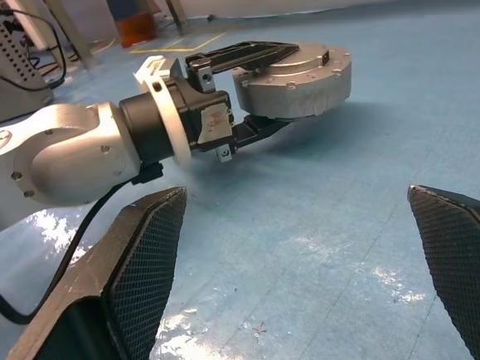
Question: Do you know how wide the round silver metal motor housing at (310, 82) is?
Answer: About 4.9 centimetres

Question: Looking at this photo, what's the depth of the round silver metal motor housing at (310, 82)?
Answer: About 23.6 centimetres

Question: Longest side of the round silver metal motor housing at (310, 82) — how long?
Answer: About 9.1 centimetres

